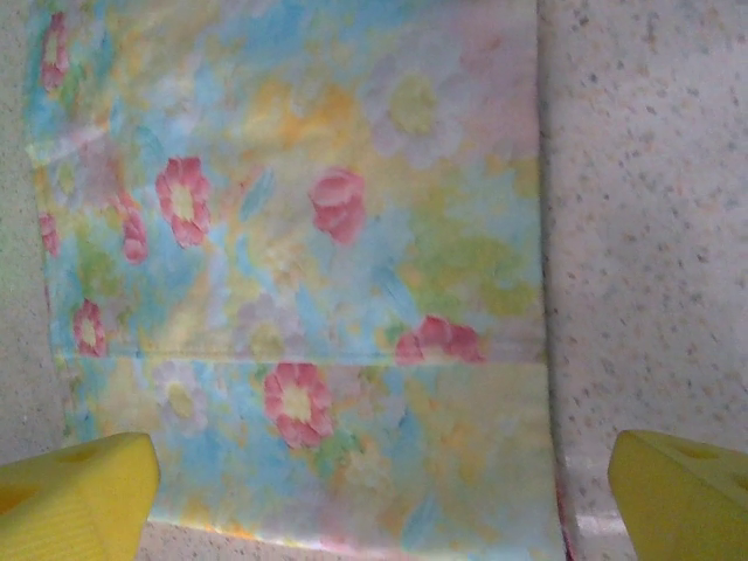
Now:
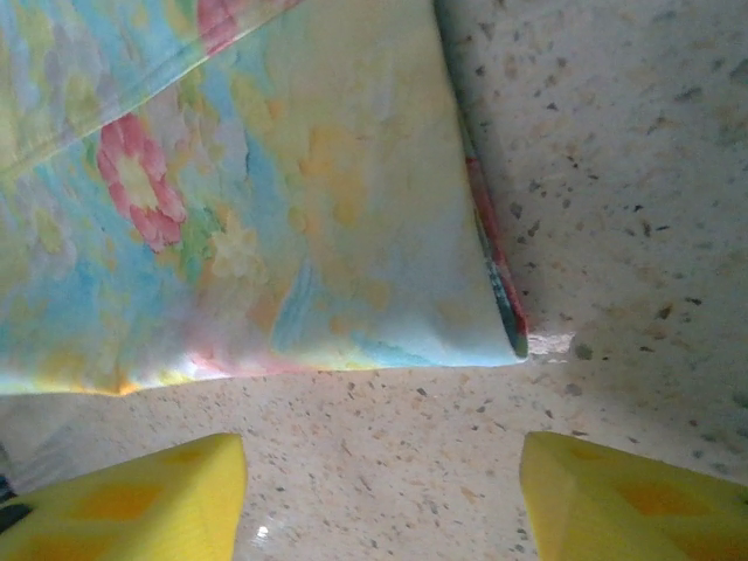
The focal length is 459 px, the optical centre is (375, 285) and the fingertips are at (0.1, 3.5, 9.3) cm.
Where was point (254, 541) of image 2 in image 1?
out of view
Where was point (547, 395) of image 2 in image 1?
out of view
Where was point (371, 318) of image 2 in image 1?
[483, 548]
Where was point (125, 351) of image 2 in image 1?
[243, 511]
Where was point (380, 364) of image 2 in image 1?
out of view
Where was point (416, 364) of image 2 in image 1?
out of view
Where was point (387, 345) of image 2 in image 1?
out of view
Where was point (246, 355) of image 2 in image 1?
[374, 548]
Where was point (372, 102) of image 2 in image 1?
[502, 425]
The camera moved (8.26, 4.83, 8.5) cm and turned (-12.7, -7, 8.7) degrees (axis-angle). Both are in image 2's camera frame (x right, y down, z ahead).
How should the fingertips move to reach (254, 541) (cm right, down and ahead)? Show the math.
In image 1: out of view, so can't triangulate
Estimated depth ≈ 22.7 cm
Right of the camera ≈ -6.1 cm
Down from the camera ≈ 12.8 cm
Offset = (right, down, depth) − fingertips = (-6.1, 12.8, 22.7) − (0.1, 3.5, 9.3) = (-6.2, 9.3, 13.4) cm
Between the fingers? no
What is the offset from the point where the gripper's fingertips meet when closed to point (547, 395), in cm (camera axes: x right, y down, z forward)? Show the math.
In image 1: out of view, so can't triangulate
Estimated depth ≈ 10.7 cm
Right of the camera = (x − centre x) × depth ÷ focal length = (547 − 375) × 10.7 ÷ 459 = 4.0 cm
Down from the camera = (y − centre y) × depth ÷ focal length = (395 − 285) × 10.7 ÷ 459 = 2.6 cm
Offset = (right, down, depth) − fingertips = (4.0, 2.6, 10.7) − (0.1, 3.5, 9.3) = (3.9, -0.9, 1.4) cm
Between the fingers? no
